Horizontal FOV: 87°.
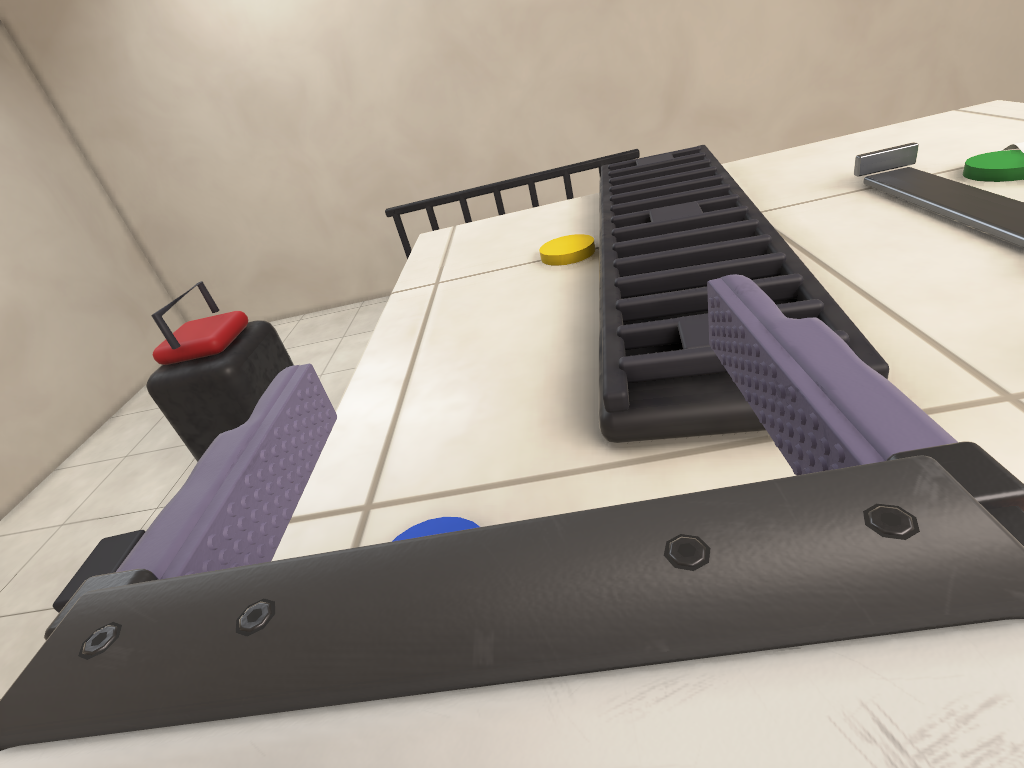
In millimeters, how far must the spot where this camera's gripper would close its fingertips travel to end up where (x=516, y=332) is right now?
246

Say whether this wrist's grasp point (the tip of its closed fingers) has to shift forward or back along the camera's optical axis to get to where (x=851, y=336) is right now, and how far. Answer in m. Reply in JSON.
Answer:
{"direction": "forward", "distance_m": 0.096}

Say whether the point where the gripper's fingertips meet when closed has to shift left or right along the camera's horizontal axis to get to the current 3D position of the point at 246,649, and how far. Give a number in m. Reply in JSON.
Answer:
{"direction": "left", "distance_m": 0.029}

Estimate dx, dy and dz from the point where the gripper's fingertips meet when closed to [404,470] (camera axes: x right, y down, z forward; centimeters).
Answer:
(-5.7, 5.6, 13.7)

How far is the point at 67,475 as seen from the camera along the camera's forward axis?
6.548 ft

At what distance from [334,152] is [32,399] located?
5.122 feet

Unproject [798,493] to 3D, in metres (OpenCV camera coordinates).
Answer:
(0.032, 0.012, 0.061)

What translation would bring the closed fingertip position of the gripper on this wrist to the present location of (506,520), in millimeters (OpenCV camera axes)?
(-2, 71, 90)

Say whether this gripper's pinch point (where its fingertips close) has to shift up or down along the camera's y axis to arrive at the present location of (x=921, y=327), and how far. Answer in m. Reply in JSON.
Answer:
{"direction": "up", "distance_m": 0.022}

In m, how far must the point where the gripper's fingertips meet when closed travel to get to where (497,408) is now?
0.17

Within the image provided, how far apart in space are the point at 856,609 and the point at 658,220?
1.374ft

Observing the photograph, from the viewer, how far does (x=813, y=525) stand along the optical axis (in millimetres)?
57

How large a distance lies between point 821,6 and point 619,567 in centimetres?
289.3

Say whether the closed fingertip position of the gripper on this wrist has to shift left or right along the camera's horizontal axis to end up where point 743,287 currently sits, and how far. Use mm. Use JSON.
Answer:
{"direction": "right", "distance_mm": 58}

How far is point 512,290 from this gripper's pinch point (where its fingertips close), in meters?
0.32

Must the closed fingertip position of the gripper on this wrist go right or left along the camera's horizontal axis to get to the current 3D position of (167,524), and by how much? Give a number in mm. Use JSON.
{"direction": "left", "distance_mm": 65}

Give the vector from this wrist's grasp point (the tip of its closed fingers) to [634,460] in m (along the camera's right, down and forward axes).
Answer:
(0.060, 0.045, 0.104)

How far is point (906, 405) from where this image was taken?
0.09 m

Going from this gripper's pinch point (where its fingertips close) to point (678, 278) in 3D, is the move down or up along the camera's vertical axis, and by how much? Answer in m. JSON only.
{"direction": "up", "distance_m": 0.059}

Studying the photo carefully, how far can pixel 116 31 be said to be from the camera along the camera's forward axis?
220.9 cm
